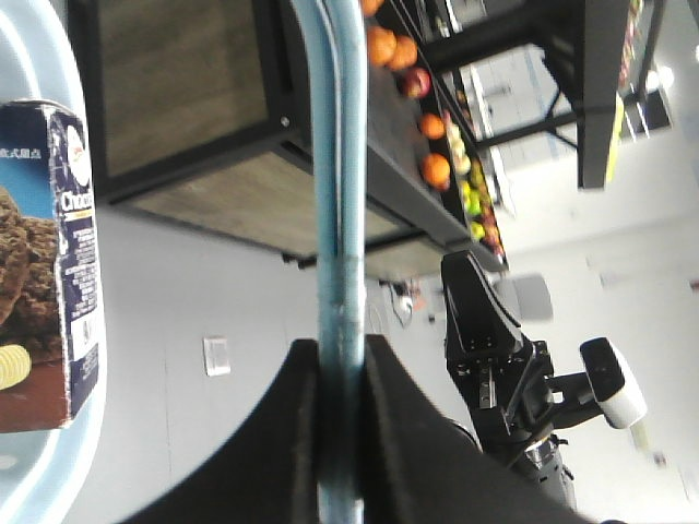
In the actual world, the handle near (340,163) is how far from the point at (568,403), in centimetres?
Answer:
37.9 centimetres
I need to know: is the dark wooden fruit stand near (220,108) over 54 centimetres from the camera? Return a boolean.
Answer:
true
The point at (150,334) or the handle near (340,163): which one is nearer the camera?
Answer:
the handle near (340,163)
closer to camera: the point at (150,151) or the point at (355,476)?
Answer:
the point at (355,476)
